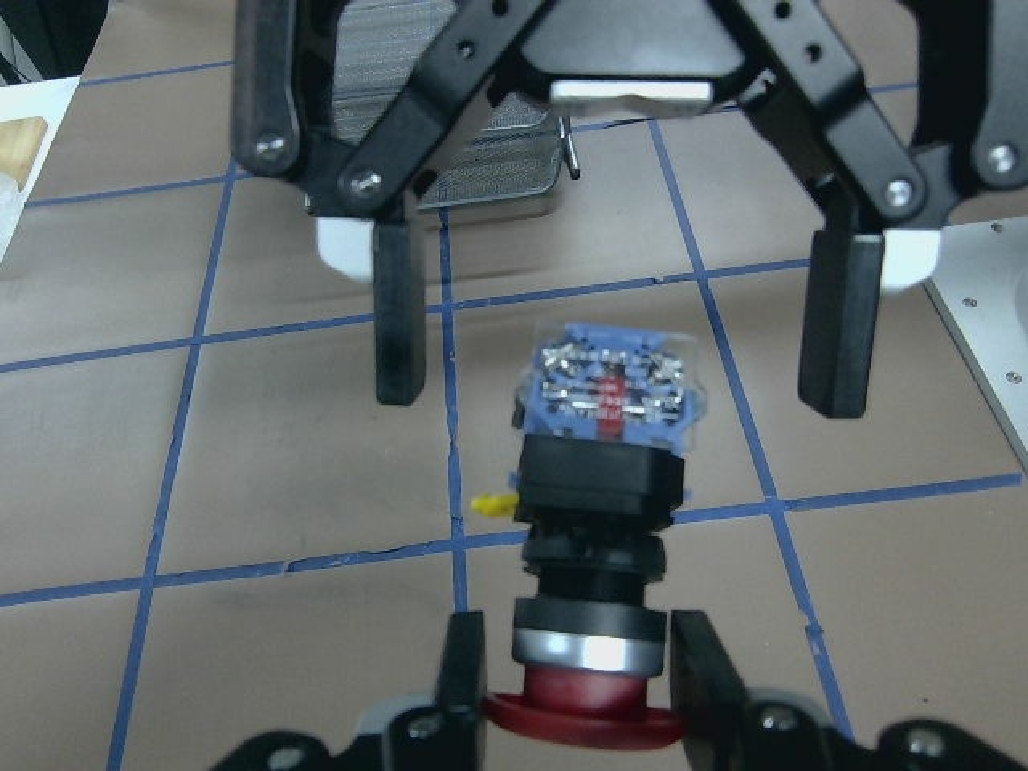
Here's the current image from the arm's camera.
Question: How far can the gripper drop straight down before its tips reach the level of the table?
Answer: Approximately 36.1 centimeters.

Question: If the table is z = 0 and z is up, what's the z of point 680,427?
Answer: Approximately 40.0 centimeters.

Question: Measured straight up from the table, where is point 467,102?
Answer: Approximately 44.4 centimeters.

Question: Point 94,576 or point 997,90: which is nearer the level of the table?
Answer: Point 94,576.

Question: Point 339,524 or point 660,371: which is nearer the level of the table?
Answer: Point 339,524.

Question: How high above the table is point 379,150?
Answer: Approximately 43.8 centimeters.

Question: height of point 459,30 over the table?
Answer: Approximately 45.4 centimeters.

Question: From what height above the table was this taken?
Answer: Approximately 52.6 centimeters.

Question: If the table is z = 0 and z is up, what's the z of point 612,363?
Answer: Approximately 40.6 centimeters.

